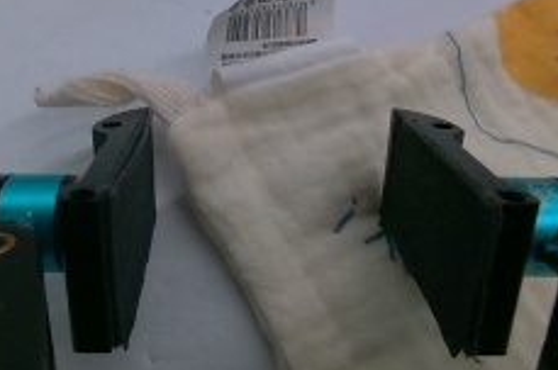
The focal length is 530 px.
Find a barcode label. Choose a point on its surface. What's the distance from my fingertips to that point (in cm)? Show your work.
Where the fingertips would meet: pixel (264, 161), depth ≈ 11.4 cm
Barcode label: pixel (271, 23), depth ≈ 10.3 cm
Ahead = object depth - fingertip depth = 10.3 - 11.4 = -1.1 cm
Right of the fingertips ≈ 0.1 cm
Down from the fingertips ≈ -2.8 cm
Distance = √(ahead² + right² + down²) = √((-1.1)² + 0.1² + (-2.8)²) = 3.0 cm
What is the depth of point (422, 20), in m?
0.133
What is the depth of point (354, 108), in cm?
10.2
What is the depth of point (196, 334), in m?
0.098
